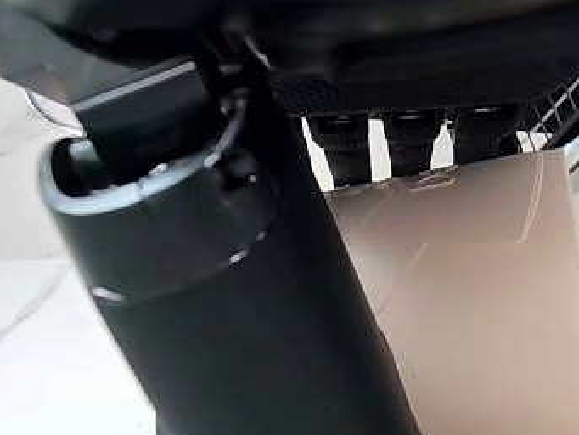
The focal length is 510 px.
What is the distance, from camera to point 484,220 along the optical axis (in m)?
0.128

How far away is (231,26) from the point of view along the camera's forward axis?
0.062 metres

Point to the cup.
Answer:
(491, 318)

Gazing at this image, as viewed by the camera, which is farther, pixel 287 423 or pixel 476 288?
pixel 476 288

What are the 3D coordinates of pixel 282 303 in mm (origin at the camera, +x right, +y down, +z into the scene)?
(-1, 13, 77)

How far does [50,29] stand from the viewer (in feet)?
0.212

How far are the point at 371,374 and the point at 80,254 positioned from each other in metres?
0.051

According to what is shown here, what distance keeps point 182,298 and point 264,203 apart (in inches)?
0.71

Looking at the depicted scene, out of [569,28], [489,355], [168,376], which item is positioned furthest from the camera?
[489,355]

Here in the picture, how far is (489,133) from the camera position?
0.120 m

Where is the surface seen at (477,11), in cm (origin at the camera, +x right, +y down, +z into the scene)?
(2.1, -2.3, 5.6)

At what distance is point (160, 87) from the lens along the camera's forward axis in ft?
0.218

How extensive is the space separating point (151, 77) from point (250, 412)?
0.171 ft

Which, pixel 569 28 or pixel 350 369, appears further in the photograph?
pixel 350 369

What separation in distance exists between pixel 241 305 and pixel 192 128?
2.6 centimetres

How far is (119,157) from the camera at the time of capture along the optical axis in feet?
0.235

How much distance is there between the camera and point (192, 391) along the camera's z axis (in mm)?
80

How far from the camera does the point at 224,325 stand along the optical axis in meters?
0.077
